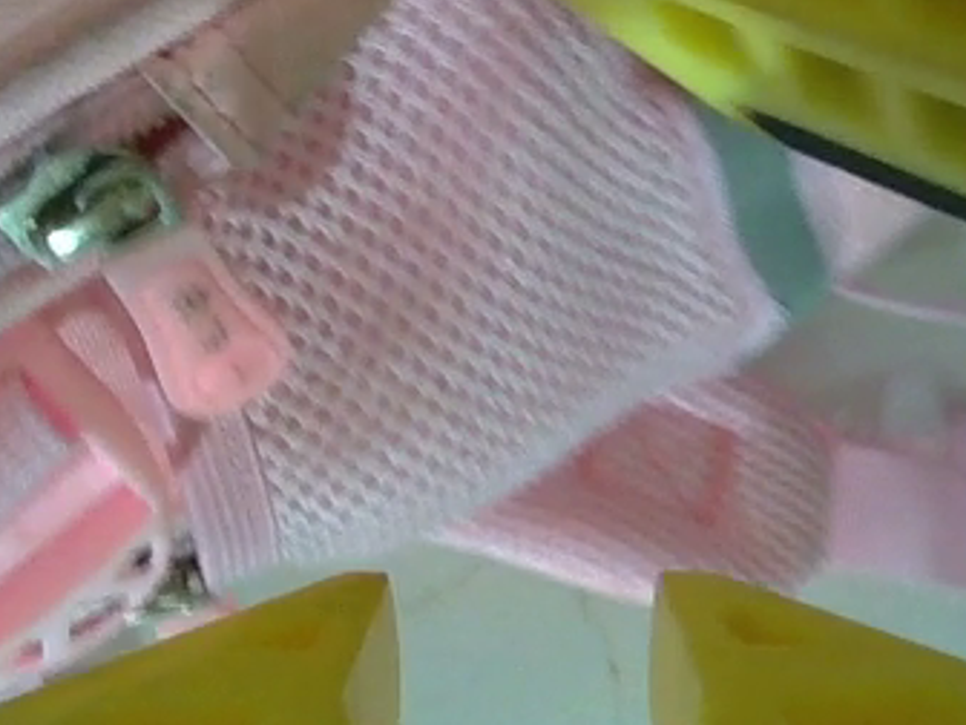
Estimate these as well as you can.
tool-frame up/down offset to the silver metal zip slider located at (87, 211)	Up by 0.025 m.
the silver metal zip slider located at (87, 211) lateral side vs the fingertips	Left.
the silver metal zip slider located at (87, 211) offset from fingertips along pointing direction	0.027 m.
